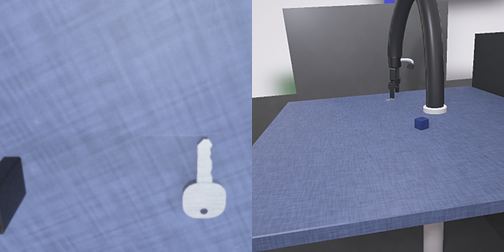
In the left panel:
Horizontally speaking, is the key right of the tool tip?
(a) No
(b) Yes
b
